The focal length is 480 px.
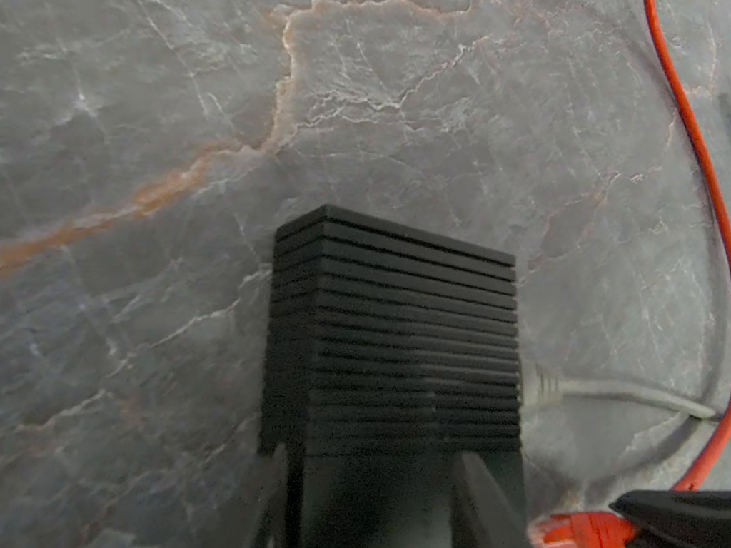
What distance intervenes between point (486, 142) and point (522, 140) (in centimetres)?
2.3

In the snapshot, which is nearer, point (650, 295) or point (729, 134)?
point (650, 295)

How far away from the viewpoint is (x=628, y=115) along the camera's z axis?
0.26 m

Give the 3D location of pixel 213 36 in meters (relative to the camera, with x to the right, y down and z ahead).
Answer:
(-0.043, -0.063, 0.129)

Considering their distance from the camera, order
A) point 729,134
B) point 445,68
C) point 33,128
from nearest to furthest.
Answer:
point 33,128, point 445,68, point 729,134

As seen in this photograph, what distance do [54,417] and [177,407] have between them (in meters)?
0.02

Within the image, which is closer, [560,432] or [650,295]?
[560,432]

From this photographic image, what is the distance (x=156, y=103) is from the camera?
0.12m

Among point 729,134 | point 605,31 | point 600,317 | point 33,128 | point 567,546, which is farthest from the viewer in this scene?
point 729,134

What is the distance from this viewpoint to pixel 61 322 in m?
0.10

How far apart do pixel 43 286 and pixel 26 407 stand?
0.073ft

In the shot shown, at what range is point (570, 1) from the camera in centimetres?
24.9

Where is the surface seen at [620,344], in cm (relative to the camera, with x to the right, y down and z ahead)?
(11.2, 2.8, 21.7)

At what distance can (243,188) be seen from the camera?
0.13 metres

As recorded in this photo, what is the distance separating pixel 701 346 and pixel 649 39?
180mm

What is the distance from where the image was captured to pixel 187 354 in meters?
0.12

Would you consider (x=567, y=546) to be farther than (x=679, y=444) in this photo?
No

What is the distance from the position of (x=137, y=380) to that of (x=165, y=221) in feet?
0.11

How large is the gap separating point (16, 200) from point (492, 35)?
18.7 cm

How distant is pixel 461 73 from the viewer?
188 millimetres

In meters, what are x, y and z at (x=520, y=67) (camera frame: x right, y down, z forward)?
(0.070, -0.089, 0.211)

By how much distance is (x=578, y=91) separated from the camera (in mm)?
237

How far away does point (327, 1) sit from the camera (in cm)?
15.4
